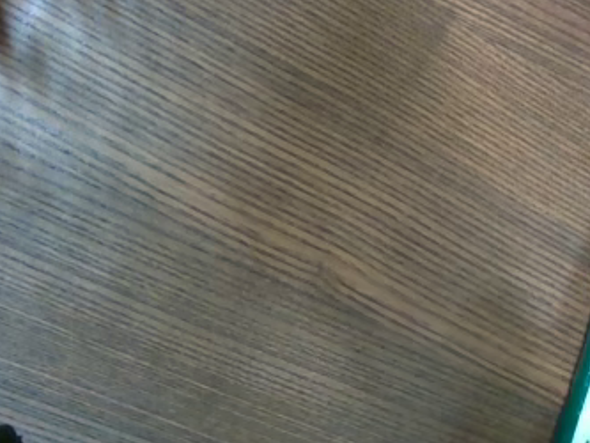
Estimate how far from the lens the spot at 298,103 is. Tell me briefly.
Answer:
Roughly 0.188 m.
Please tell me the depth of the spot at 406,46 as seen from the camera. Tell me briefly.
Answer:
The camera is 0.190 m from the spot at 406,46.
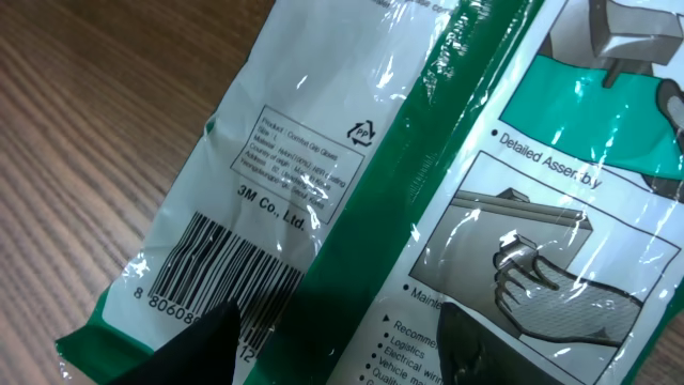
Estimate how far from the lens the spot at 70,272 is. Tell me briefly.
Answer:
Roughly 0.135 m.
Please tell me the depth of the spot at 495,95 as seen from the camera. Tell me briefly.
Answer:
The camera is 0.092 m from the spot at 495,95.
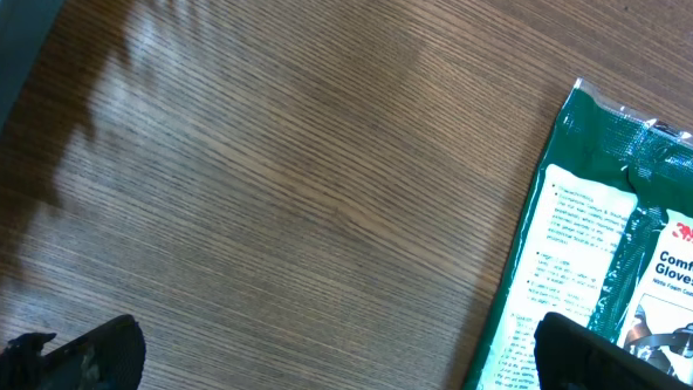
Estimate how far from the lens the spot at 220,173 is. Tell me briefly.
Answer:
Roughly 0.180 m.
Please tell me the depth of the spot at 69,57 as seen from the camera. Tell me briefly.
Answer:
The camera is 0.169 m from the spot at 69,57.
